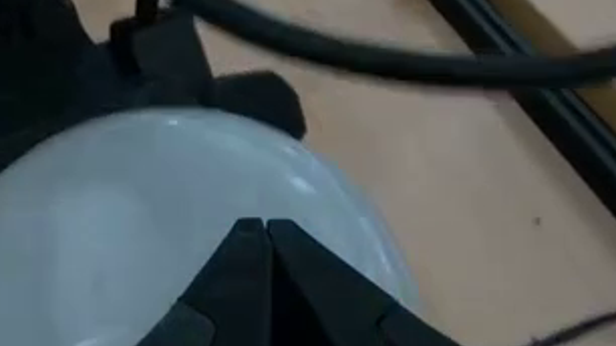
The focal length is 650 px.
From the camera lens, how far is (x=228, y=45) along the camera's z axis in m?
0.411

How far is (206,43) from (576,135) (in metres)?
0.222

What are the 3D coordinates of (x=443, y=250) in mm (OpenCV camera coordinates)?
(66, 38, 349)

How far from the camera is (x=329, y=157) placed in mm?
372

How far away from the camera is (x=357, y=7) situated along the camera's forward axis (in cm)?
45.9

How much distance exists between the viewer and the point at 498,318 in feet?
1.089

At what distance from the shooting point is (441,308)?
0.329 meters

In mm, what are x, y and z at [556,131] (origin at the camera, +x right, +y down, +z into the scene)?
(142, -25, 407)

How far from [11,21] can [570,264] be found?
0.296 meters

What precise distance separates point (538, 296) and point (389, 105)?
13.3cm

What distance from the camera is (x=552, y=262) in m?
0.358

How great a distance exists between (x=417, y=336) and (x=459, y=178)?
31.8 centimetres

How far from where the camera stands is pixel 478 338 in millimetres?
323

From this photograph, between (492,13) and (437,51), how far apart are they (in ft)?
0.140

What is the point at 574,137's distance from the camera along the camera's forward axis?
39.8 centimetres

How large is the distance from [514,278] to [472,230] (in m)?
0.031

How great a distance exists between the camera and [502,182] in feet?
1.265

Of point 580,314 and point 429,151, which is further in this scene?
point 429,151

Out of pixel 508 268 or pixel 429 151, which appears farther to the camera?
pixel 429 151

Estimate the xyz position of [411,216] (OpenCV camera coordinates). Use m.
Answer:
(0.052, 0.022, 0.358)
